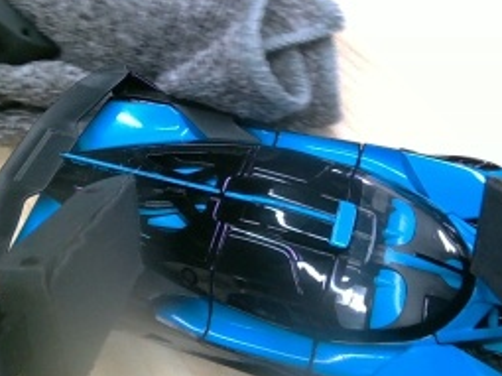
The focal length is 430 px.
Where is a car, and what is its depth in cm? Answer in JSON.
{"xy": [306, 280], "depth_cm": 9.4}
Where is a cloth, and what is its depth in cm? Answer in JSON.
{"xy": [219, 26], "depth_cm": 12.0}
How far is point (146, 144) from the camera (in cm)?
12.1
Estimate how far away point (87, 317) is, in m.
0.068
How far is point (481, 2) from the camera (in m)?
0.187
